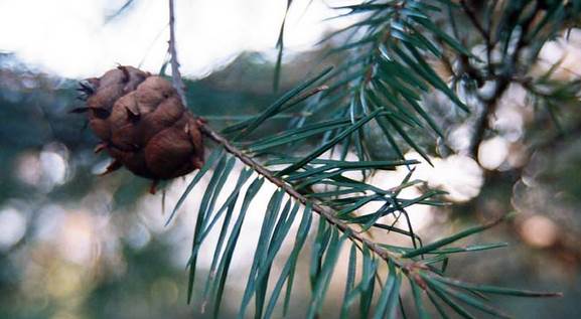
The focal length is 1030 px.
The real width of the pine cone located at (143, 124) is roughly 3.6 cm.
